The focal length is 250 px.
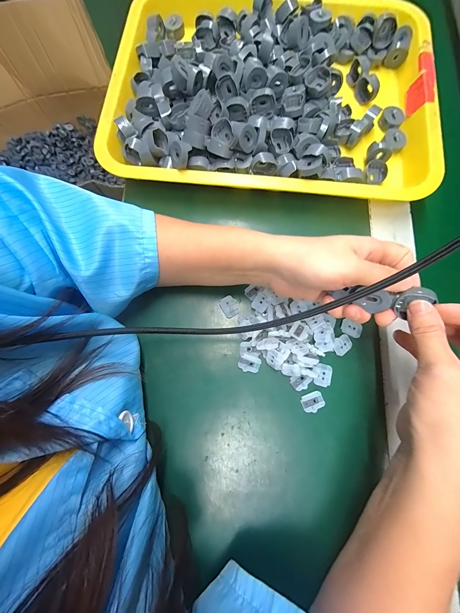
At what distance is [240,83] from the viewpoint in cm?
27.8

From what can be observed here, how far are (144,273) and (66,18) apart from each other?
1.027 m

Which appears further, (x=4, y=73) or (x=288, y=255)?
(x=4, y=73)

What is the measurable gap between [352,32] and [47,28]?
0.930 meters

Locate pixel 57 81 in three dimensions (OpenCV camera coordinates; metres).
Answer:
(-0.588, -0.770, 0.843)

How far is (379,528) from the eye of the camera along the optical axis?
0.167m

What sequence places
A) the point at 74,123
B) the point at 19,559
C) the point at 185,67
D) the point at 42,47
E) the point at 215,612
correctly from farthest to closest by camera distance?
the point at 74,123 → the point at 42,47 → the point at 185,67 → the point at 215,612 → the point at 19,559

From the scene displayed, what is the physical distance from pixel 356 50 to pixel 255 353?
0.421 meters

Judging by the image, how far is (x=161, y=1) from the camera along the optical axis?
1.087 feet

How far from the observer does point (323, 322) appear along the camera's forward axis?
9.80 inches

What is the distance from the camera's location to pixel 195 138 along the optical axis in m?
0.263

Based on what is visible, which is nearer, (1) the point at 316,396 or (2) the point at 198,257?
(2) the point at 198,257

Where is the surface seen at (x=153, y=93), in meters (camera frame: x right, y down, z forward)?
(-0.088, -0.246, 0.285)

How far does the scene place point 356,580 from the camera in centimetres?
16.8

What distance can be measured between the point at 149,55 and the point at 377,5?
30.2 cm

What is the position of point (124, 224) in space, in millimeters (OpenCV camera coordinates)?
(-90, -70, 211)

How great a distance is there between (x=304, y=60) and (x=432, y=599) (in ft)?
1.594

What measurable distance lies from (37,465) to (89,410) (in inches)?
1.95

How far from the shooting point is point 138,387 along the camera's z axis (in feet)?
0.736

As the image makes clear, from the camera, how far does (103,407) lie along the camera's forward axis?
0.615 feet

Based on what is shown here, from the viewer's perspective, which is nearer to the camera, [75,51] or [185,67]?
[185,67]

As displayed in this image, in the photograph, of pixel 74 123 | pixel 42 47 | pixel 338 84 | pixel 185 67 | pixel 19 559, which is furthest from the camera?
pixel 74 123

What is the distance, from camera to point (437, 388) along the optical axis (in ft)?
0.506
